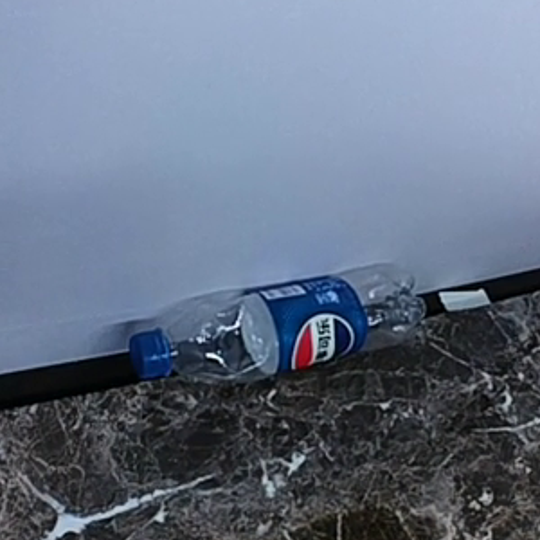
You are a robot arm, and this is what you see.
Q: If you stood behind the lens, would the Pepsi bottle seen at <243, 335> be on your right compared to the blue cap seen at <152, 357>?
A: Yes
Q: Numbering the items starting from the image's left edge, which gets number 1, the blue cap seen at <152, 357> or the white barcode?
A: The blue cap
